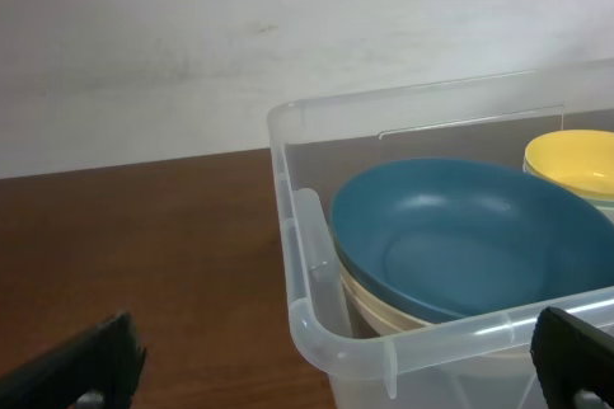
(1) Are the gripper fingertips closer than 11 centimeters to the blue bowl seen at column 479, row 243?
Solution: no
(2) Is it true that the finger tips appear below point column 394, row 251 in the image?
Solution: yes
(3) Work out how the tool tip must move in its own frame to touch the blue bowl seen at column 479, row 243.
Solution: 11.5 centimeters to the right, 12.1 centimeters down, 21.6 centimeters forward
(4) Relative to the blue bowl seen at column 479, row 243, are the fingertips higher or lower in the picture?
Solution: lower
